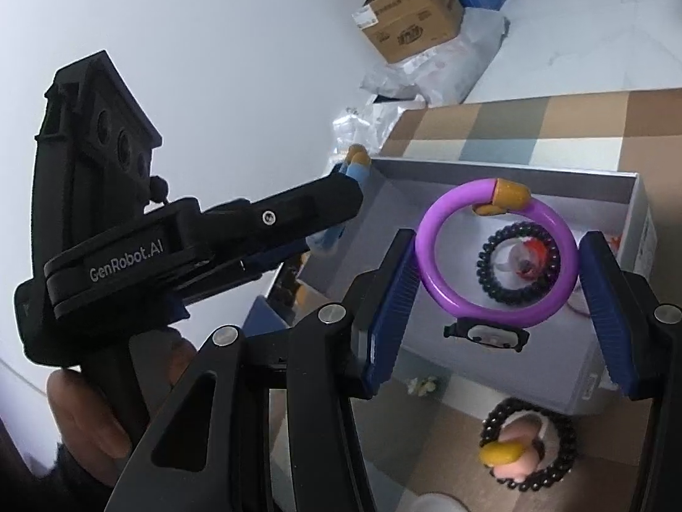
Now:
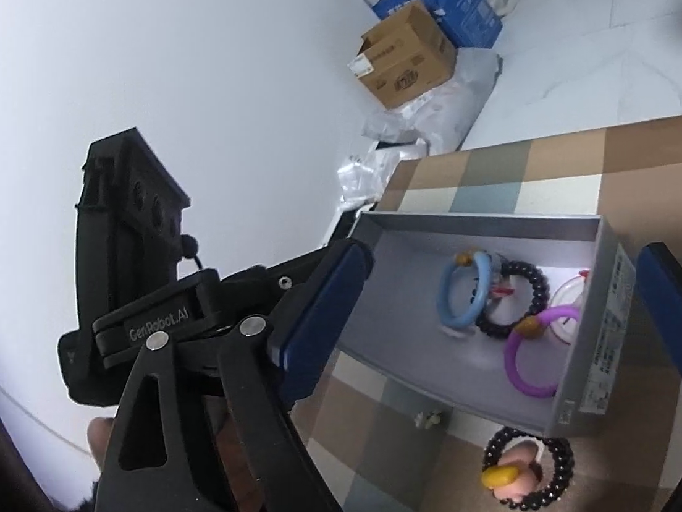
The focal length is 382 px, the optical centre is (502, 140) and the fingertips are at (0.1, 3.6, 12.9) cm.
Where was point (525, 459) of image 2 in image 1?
[528, 436]
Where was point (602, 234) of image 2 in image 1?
[637, 194]
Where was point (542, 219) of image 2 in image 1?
[568, 173]
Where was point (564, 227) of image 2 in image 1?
[594, 183]
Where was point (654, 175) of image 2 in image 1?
[677, 144]
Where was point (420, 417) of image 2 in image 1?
[414, 383]
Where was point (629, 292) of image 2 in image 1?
[651, 260]
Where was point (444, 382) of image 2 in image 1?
[447, 347]
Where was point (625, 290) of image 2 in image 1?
[650, 257]
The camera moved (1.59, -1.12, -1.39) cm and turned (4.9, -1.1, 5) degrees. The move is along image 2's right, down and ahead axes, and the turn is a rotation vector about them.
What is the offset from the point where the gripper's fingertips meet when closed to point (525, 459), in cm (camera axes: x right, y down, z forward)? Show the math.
Same point in image 1: (528, 436)
Lens distortion: too large to triangulate
Depth ≈ 13.9 cm
Right of the camera ≈ 1.2 cm
Down from the camera ≈ 15.8 cm
Offset = (right, down, depth) - fingertips = (1.2, 15.8, 13.9) - (0.1, 3.6, 12.9) = (1.1, 12.2, 1.0) cm
Would closing now pinch that exact spot? no
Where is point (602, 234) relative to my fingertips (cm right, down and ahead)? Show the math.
Same point in image 1: (637, 194)
Lens distortion: small
Corrected for the turn = (637, 194) rotated by (-4.9, 1.1, -5) degrees = (653, 216)
Disparity in x = 653 - 602 = 51 px
Pixels from centre = 653 - 502 = 151 px
Depth = (focal length * move right - pixels from centre * move ahead) / disparity = (382 * 1.59 - 151 * (-1.39)) / 51 = (607.38 - (-209.89)) / 51 = 817.27 / 51 = 16.0 cm
Right of the camera ≈ 4.4 cm
Down from the camera ≈ 4.1 cm
Offset = (right, down, depth) - fingertips = (4.4, 4.1, 16.0) - (0.1, 3.6, 12.9) = (4.3, 0.5, 3.1) cm
Would closing now pinch that exact spot? no
